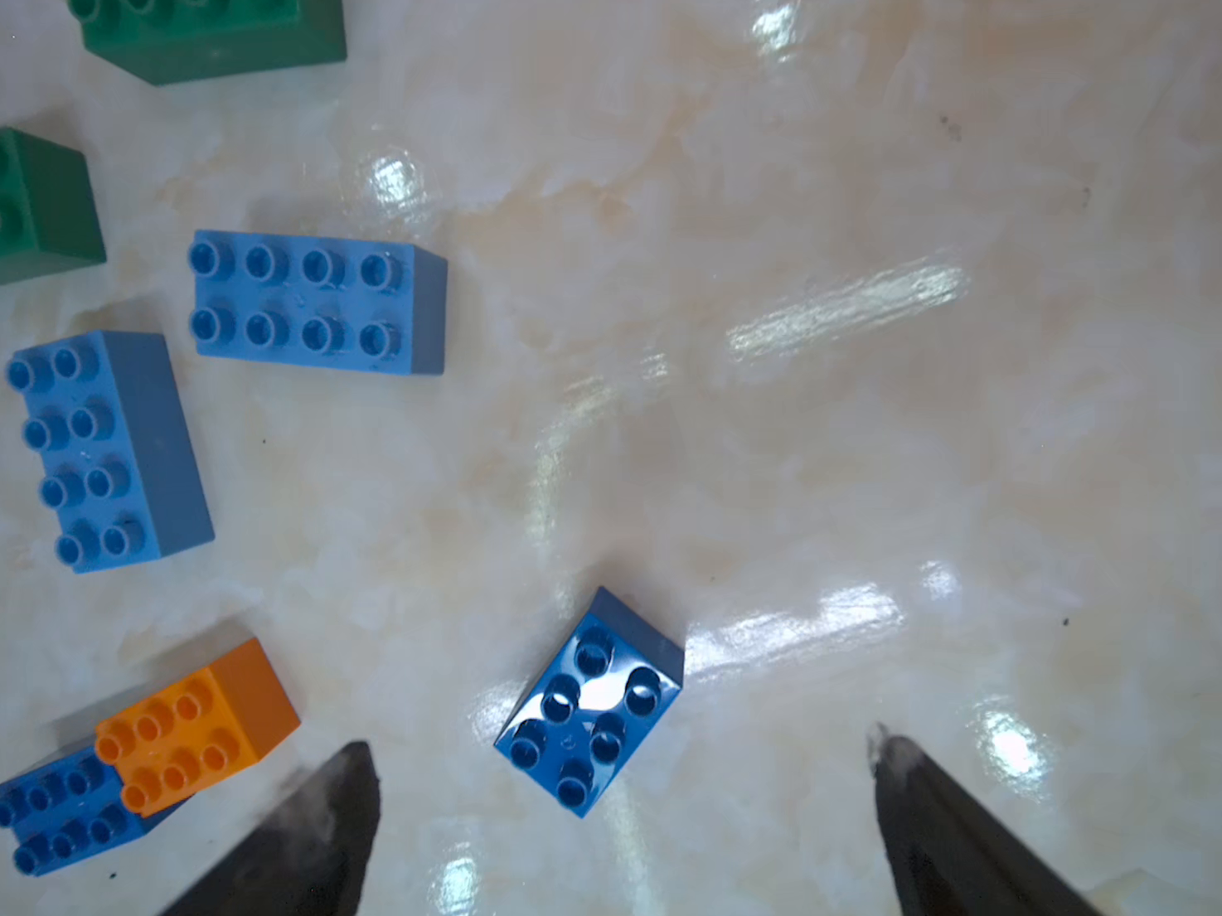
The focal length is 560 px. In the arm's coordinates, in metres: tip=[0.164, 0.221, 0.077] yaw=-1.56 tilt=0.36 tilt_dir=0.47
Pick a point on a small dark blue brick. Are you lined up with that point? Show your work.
Small dark blue brick: at (590, 699)
Going straight down, the gripper lands at: (663, 606)
Error right in the picture ≈ -0.018 m
Error up in the picture ≈ -0.019 m
Picture right, in the arm's axes = (cos(yaw), sin(yaw)) = (cos(-1.56), sin(-1.56)) = (0.011, -1.000)
Picture up, in the arm's axes = (-sin(yaw), cos(yaw)) = (1.000, 0.011)
Move = error right · picture right + error up · picture up = -0.018 · (0.011, -1.000) + (-0.019) · (1.000, 0.011) = (-0.019, 0.018) m
Goal = tip + move = (0.164, 0.221) + (-0.019, 0.018) = (0.145, 0.239) m
Length of the move = √((-0.019)² + 0.018²) = 0.026 m
Lined up (within 0.02 m)? 0.026 ≥ 0.02, so no
